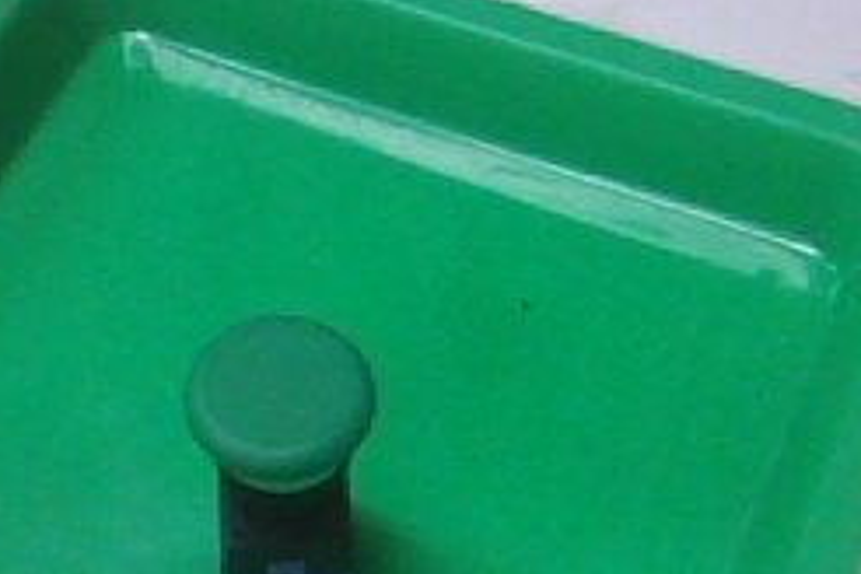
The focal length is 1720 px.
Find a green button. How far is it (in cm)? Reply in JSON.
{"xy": [274, 390], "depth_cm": 33.7}
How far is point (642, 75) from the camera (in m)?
0.438
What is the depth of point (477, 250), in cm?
44.7
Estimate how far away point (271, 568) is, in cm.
37.0
